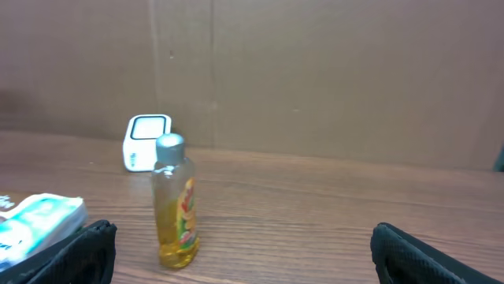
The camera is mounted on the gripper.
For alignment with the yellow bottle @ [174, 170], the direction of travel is left.
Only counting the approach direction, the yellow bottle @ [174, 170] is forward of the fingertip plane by 0.169 m.
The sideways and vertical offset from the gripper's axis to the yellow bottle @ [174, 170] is 0.084 m to the left and 0.075 m down.
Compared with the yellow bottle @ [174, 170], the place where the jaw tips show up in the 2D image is lower.
